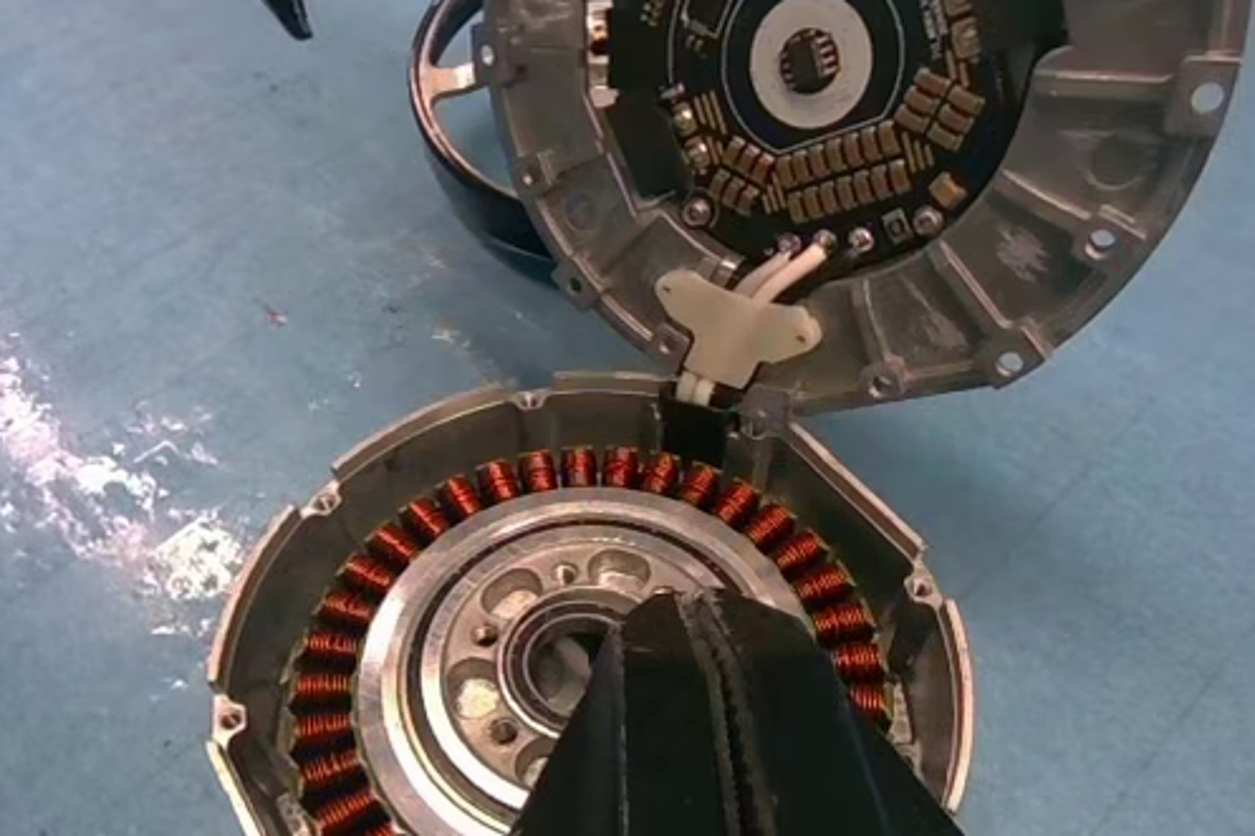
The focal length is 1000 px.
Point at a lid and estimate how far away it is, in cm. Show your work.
Pixel: (844, 152)
Edges: (513, 160), (1203, 160)
Size in pixels = 1203 − 513 = 690 px
True size ≈ 9.2 cm
Distance from the camera = focal length × true size / size in pixels = 1000 × 9.2 / 690 = 13.3 cm
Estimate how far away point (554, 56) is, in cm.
14.7
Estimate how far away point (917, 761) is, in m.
0.14
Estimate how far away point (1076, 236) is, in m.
0.12
